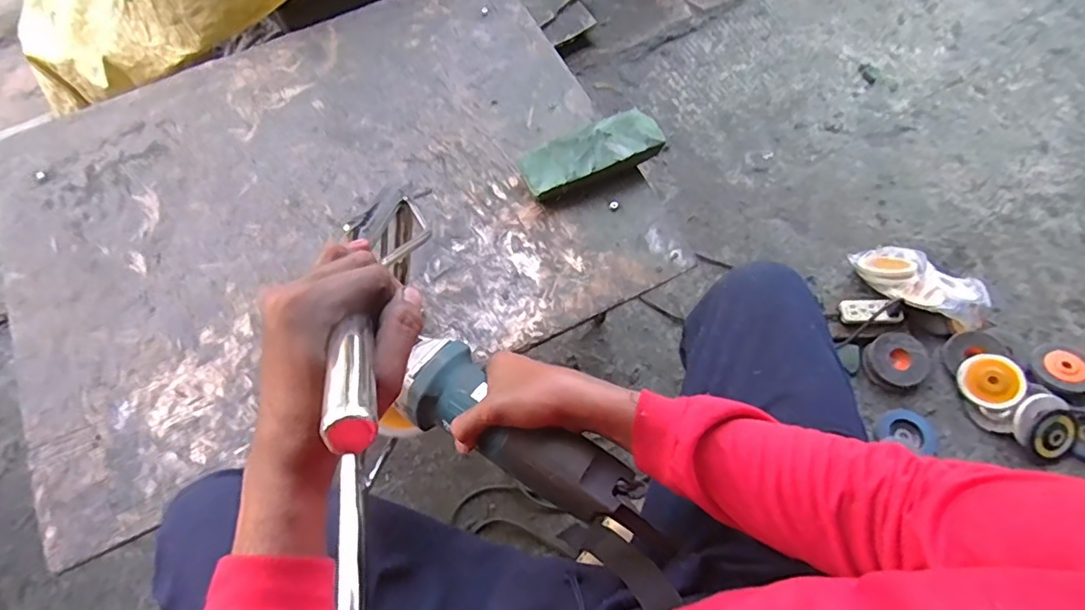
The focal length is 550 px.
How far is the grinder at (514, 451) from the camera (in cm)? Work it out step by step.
Edge pixels: (403, 381), (642, 485)
Real span ≈ 21.8 cm
Span in pixels = √((642 - 403)² + (485 - 381)²) = 261 px
Distance from the camera = focal length · real span / span in pixels = 550 · 21.8 / 261 = 45.9 cm
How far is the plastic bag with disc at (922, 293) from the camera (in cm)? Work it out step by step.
Edge pixels: (849, 254), (987, 319)
Real span ≈ 29.0 cm
Span in pixels = √((987 - 849)² + (319 - 254)²) = 153 px
Distance from the camera = focal length · real span / span in pixels = 550 · 29.0 / 153 = 104.2 cm
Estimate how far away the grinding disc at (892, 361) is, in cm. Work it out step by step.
Edge pixels: (862, 361), (931, 361)
Real span ≈ 12.6 cm
Span in pixels = 931 - 862 = 69 px
Distance from the camera = focal length · real span / span in pixels = 550 · 12.6 / 69 = 100.4 cm
